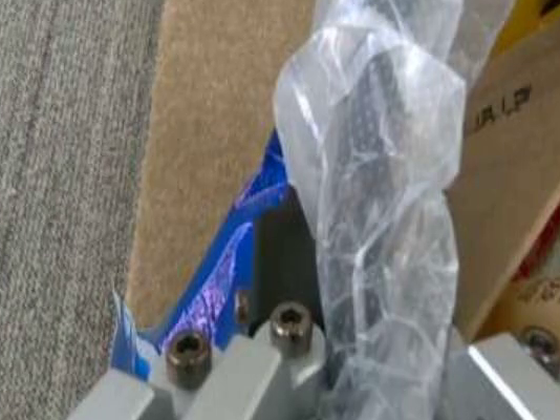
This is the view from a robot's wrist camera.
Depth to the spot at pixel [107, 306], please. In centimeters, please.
From where the picture was taken, the spot at pixel [107, 306] is about 40.0 centimetres away.
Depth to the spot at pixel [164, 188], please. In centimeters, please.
From where the picture was taken, the spot at pixel [164, 188] is about 43.1 centimetres away.
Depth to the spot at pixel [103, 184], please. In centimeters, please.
From where the picture was taken, the spot at pixel [103, 184] is about 43.0 centimetres away.
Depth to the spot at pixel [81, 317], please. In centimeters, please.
From where the picture was taken, the spot at pixel [81, 317] is about 39.7 centimetres away.
